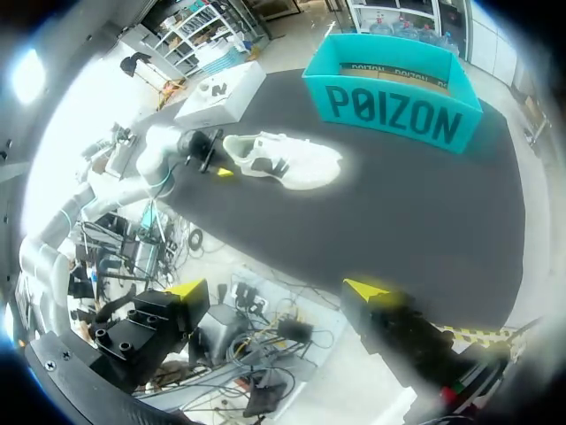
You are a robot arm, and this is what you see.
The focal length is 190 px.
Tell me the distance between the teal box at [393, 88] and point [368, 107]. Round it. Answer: 9 centimeters
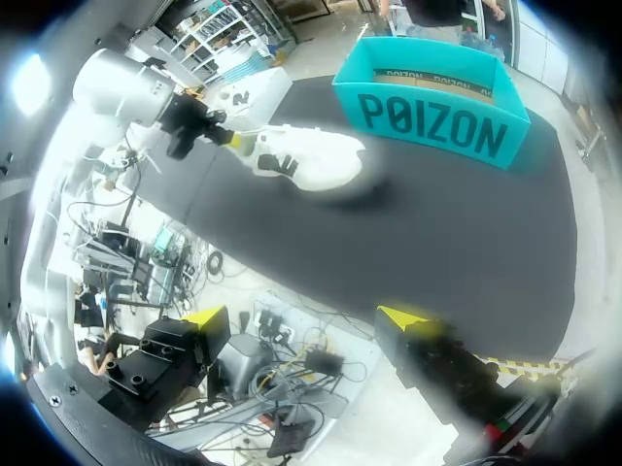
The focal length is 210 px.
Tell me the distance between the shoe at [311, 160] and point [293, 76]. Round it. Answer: 267 centimeters
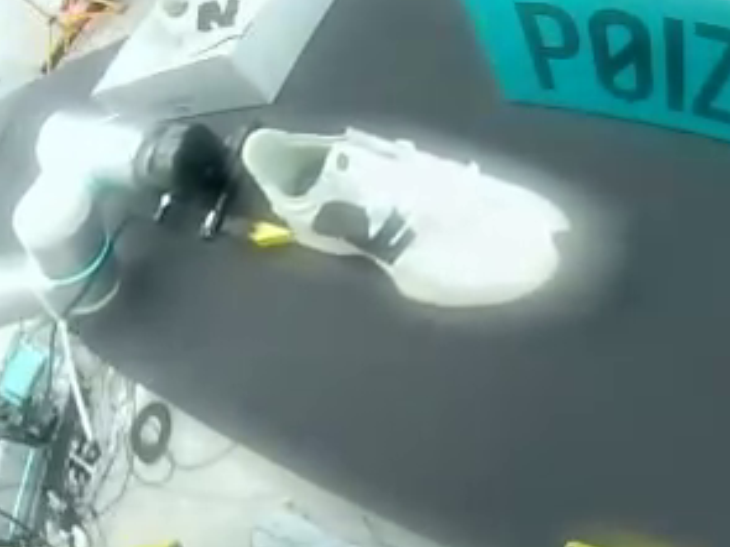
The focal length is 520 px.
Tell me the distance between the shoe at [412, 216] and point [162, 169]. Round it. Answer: 27 centimeters
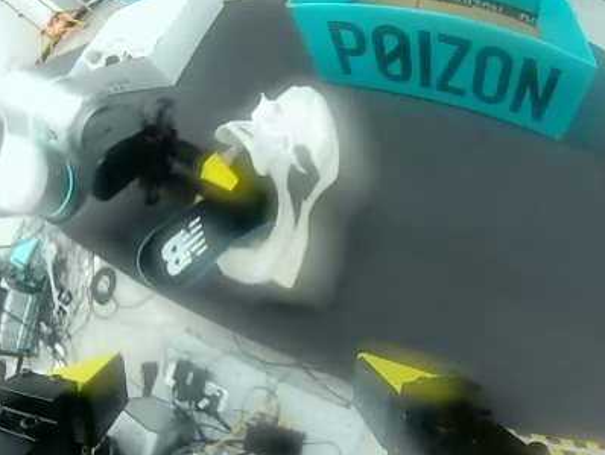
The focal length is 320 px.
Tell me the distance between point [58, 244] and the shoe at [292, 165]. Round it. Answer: 197 centimeters
